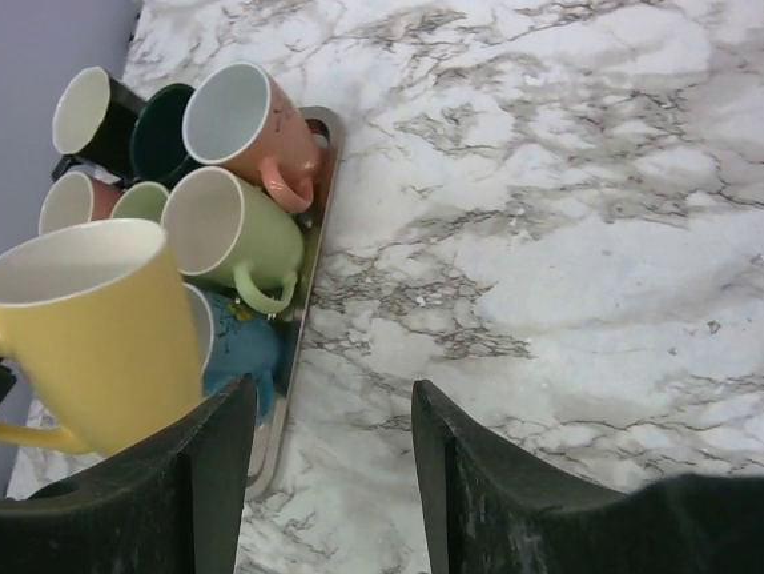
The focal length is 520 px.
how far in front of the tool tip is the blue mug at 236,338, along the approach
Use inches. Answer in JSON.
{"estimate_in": 6.0}
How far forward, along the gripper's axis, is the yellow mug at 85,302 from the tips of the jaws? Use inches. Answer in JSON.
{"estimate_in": 2.2}
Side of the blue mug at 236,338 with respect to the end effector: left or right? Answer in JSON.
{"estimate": "left"}
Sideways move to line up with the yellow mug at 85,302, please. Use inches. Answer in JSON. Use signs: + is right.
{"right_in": -3.8}
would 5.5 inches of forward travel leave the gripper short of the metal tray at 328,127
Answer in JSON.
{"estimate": true}
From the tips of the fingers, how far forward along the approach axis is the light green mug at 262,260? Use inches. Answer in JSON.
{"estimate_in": 8.1}
